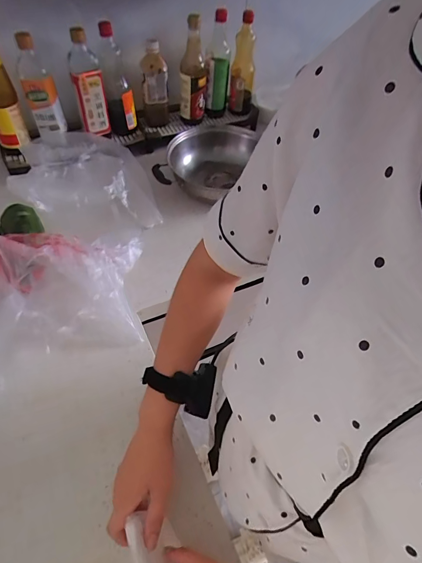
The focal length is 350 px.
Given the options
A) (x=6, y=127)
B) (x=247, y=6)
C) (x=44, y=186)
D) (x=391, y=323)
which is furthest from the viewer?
(x=247, y=6)

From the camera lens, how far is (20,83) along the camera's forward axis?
73.5 centimetres

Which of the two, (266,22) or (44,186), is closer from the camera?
(44,186)

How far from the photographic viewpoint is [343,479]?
21.6cm

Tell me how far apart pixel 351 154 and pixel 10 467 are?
0.573 meters

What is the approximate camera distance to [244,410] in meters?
0.293

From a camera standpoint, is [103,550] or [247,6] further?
[247,6]

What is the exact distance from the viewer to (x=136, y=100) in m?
0.866

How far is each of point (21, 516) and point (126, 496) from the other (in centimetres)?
16.7

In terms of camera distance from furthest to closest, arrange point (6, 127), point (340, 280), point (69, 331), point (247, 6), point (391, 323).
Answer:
point (247, 6), point (6, 127), point (69, 331), point (340, 280), point (391, 323)

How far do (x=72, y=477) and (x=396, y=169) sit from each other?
0.541 meters

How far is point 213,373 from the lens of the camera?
47.3cm

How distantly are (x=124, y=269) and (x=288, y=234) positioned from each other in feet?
1.491

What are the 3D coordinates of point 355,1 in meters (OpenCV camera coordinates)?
(0.475, -0.916, 1.142)

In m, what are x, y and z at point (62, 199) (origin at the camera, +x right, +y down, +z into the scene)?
(-0.297, -0.163, 0.695)

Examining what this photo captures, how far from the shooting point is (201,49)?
2.669ft

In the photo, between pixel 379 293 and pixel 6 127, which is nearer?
pixel 379 293

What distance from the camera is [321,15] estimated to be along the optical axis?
107.8 cm

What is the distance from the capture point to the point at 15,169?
31.22 inches

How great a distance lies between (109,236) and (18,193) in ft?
0.615

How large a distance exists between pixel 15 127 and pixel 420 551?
3.052 feet

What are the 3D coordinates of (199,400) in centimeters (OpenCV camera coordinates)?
(-1.5, 15.7, 46.2)

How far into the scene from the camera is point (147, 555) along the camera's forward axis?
0.388 m
